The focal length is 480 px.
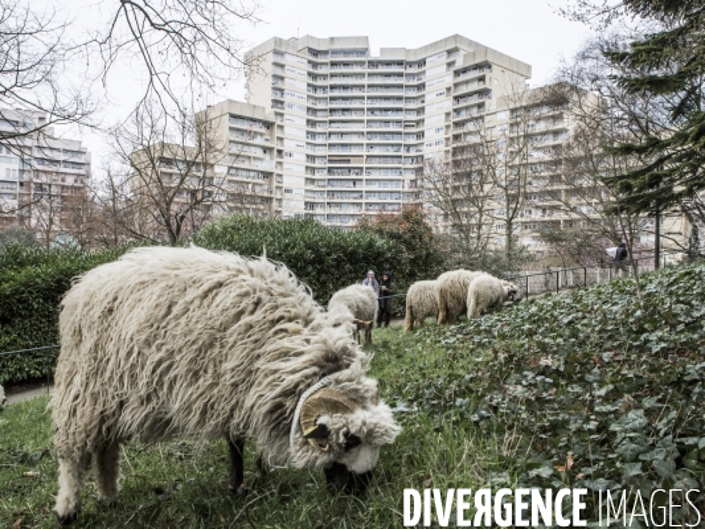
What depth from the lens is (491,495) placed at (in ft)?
8.57

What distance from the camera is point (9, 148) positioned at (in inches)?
324

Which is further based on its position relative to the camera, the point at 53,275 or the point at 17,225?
the point at 17,225

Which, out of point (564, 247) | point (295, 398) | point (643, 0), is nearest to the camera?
point (295, 398)

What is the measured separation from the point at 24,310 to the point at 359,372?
10671mm

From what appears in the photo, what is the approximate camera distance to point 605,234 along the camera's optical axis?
78.7ft

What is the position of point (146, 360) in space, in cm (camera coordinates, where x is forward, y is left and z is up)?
(351, 152, -70)

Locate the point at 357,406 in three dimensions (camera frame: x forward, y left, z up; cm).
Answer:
(320, -3, -95)

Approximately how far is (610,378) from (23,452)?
20.1 ft

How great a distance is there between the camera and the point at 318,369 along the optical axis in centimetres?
331

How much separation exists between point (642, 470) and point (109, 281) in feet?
12.8

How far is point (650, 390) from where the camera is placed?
341cm

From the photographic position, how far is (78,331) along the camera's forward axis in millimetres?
3871

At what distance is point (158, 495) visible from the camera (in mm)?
3944

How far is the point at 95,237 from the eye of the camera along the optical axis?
26.8m

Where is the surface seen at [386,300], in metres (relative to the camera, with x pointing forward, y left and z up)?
(16.13, -1.15, -1.22)

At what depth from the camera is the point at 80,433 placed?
367 centimetres

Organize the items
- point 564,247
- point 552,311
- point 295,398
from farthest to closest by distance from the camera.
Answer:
point 564,247 → point 552,311 → point 295,398

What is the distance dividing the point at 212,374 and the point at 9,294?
32.2 feet

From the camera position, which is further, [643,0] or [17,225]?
[17,225]

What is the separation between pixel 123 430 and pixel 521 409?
9.82ft

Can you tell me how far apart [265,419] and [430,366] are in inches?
133

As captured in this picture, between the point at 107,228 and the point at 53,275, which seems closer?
the point at 53,275
